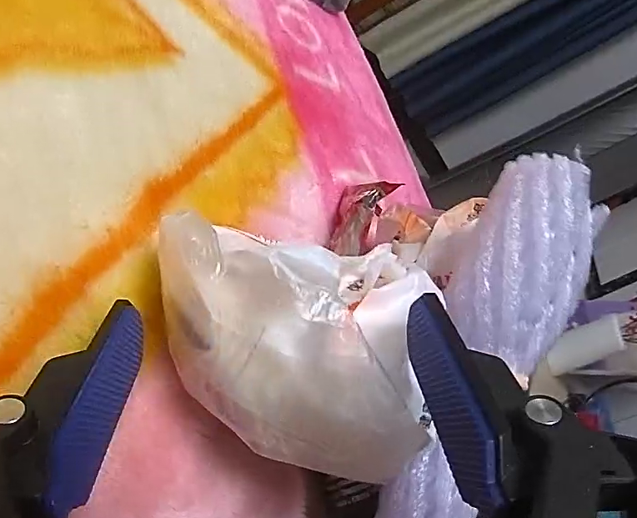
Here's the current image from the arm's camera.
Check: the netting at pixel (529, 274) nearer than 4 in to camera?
No

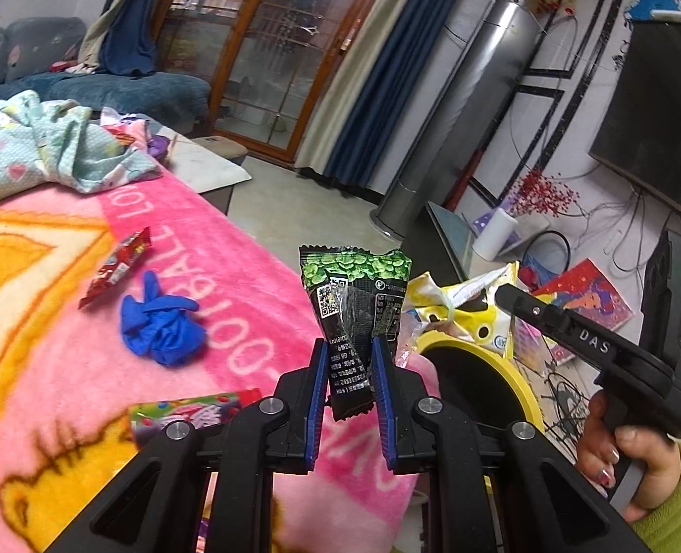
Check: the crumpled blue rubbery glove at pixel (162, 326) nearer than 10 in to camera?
Yes

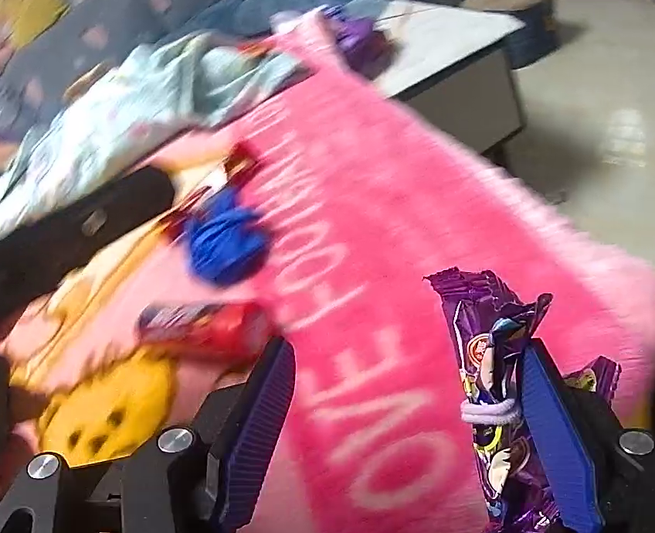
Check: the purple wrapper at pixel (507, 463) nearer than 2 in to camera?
No

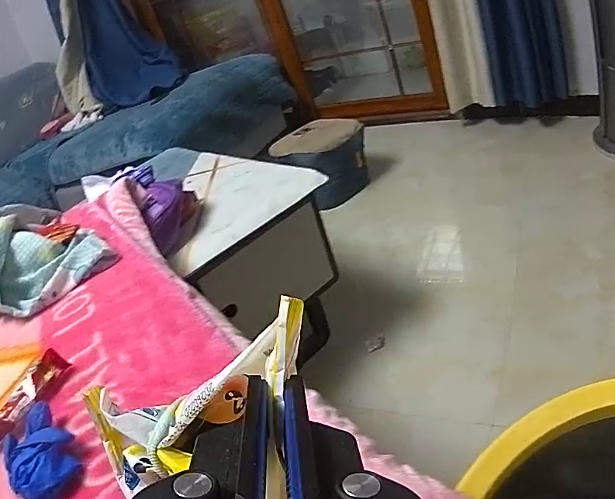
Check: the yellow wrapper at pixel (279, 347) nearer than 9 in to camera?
Yes

